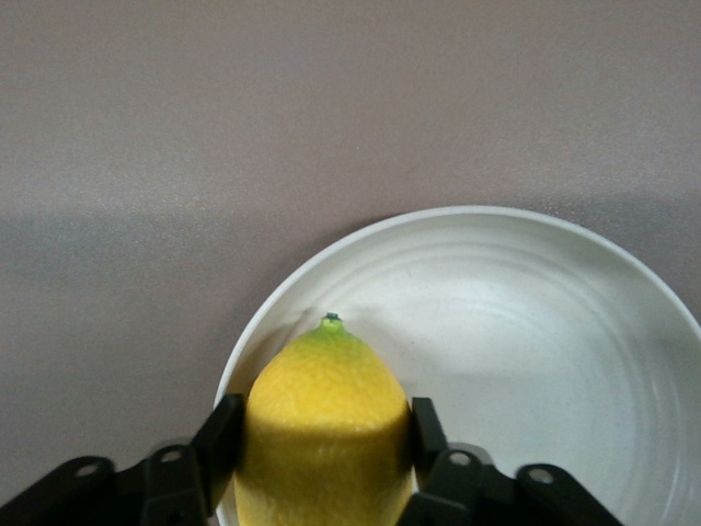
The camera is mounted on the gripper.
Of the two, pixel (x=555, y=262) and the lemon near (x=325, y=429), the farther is pixel (x=555, y=262).
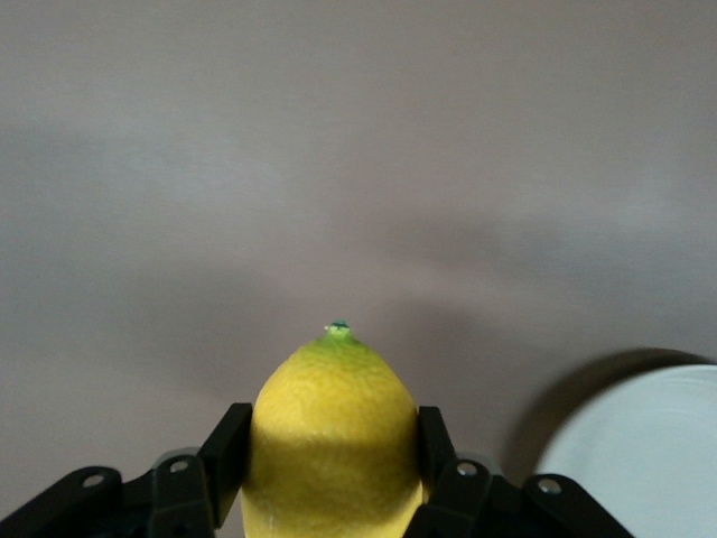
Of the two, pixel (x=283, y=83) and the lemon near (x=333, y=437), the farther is pixel (x=283, y=83).
